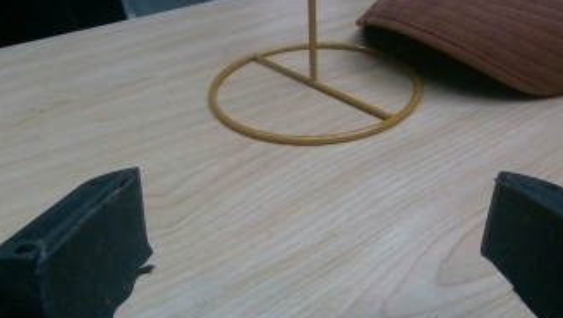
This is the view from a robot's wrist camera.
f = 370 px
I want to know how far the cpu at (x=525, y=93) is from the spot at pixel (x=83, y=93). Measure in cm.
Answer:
no cpu in this image
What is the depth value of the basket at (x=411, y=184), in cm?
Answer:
not in this picture
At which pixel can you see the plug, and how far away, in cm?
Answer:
no plug in this image
